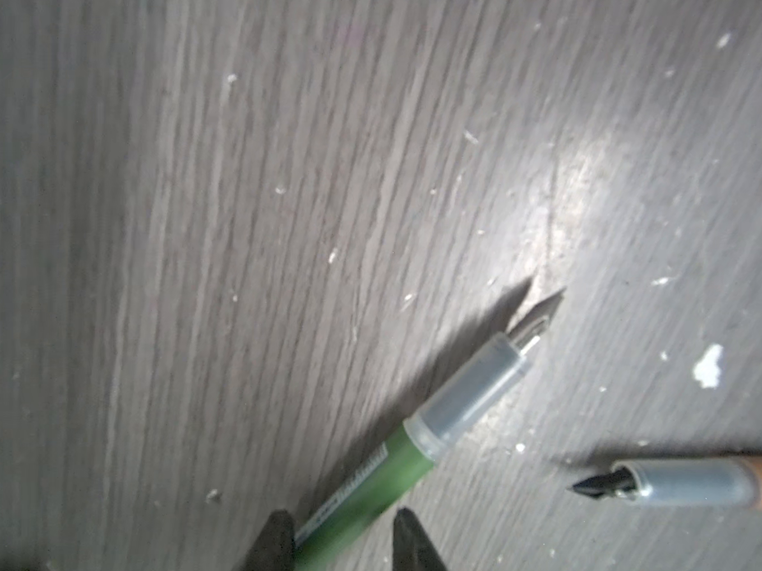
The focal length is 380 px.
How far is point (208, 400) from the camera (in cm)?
9.4
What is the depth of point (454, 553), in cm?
11.0
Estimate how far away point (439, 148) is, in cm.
7.9
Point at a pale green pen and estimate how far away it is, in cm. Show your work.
Location: (428, 433)
Edge pixels: (409, 418), (444, 453)
Span in pixels = √((444 − 409)² + (453 − 418)²) = 49 px
Actual span ≈ 1.1 cm
Distance from the camera = focal length × actual span ÷ span in pixels = 380 × 1.1 ÷ 49 = 8.5 cm
